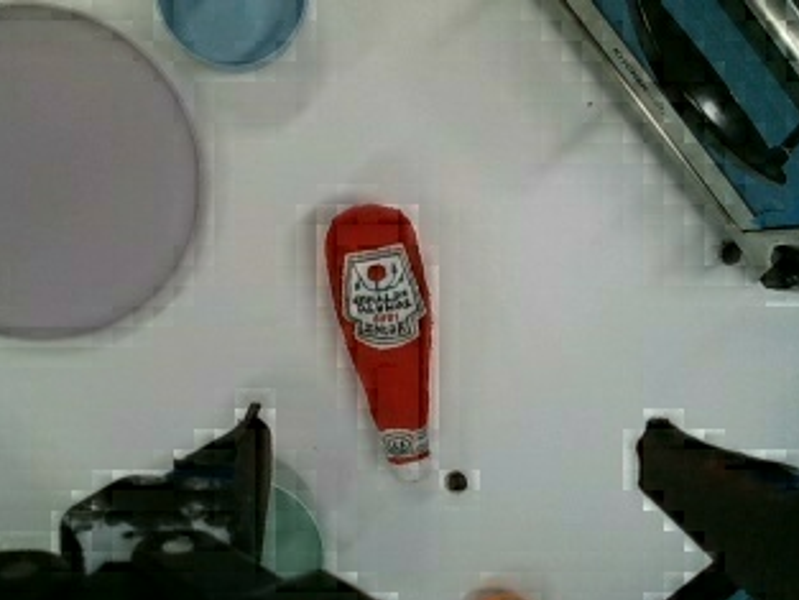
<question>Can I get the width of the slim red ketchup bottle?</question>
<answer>roughly 5.9 cm</answer>
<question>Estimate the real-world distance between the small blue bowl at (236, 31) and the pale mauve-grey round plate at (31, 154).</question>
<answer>roughly 16.2 cm</answer>
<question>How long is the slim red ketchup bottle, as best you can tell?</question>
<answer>roughly 20.9 cm</answer>
